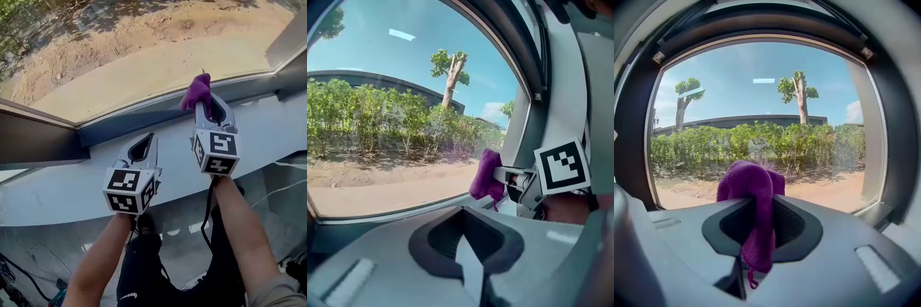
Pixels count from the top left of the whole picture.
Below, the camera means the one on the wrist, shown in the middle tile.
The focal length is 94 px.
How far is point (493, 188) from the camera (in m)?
0.215
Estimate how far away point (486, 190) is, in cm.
21.7
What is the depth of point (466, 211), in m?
0.095
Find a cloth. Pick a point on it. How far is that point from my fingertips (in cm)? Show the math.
Where the fingertips would meet: at (467, 203), depth ≈ 11.0 cm
Cloth: at (485, 175), depth ≈ 21.5 cm
Forward = object depth - fingertip depth = 21.5 - 11.0 = 10.5 cm
Right of the fingertips ≈ 4.8 cm
Down from the fingertips ≈ -1.7 cm
Total distance = √(forward² + right² + down²) = √(10.5² + 4.8² + (-1.7)²) = 11.7 cm
